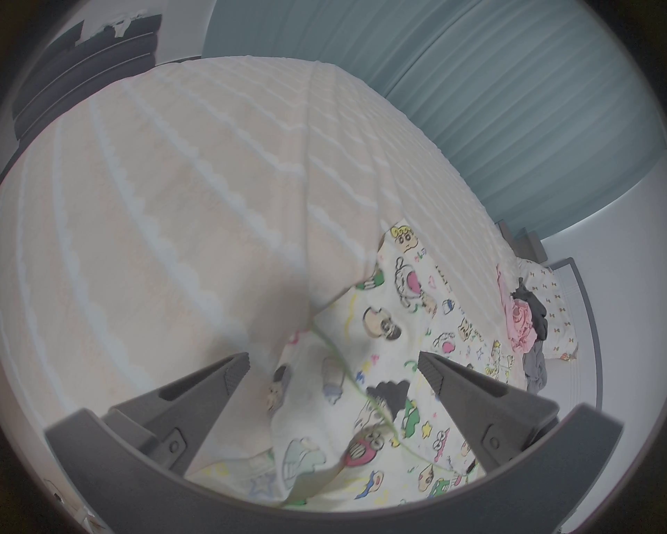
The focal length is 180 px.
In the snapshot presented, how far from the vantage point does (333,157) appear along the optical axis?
10.07 inches

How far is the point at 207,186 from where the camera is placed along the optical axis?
0.145m

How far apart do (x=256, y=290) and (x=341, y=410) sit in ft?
0.383

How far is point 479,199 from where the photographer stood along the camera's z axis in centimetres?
106.8

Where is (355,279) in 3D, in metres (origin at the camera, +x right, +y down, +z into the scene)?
(0.024, 0.013, 0.190)

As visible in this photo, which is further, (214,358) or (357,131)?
(357,131)

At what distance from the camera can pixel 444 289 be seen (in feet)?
0.887

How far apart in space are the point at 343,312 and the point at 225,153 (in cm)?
21.5

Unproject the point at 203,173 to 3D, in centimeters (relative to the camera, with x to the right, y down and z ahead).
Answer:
(-13.2, -9.6, 14.7)

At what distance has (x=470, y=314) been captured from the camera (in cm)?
30.7

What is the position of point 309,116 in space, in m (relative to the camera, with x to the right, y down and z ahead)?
(-0.044, -0.281, 0.275)

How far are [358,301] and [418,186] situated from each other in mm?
362

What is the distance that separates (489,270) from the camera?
0.474 m

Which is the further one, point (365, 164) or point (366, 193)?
point (365, 164)

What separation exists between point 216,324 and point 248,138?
223 mm

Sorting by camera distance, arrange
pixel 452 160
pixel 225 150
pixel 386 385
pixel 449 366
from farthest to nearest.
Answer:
pixel 452 160
pixel 225 150
pixel 386 385
pixel 449 366

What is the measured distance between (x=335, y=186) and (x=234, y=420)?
26.9cm

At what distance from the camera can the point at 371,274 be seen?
200mm

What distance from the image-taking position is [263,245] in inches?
6.00

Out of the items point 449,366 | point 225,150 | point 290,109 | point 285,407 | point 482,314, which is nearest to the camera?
point 449,366

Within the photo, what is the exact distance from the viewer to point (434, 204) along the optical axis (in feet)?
1.303

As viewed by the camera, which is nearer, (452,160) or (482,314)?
(482,314)

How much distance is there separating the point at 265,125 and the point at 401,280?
286 mm
